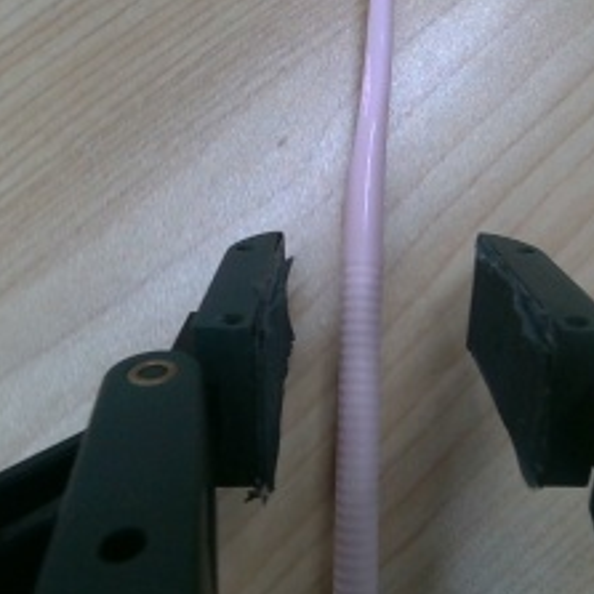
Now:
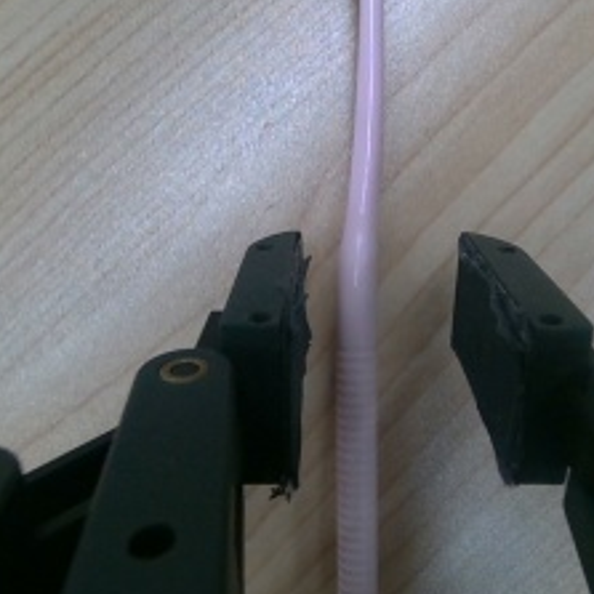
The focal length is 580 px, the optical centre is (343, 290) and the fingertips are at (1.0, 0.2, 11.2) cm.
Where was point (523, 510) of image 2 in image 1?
[546, 515]
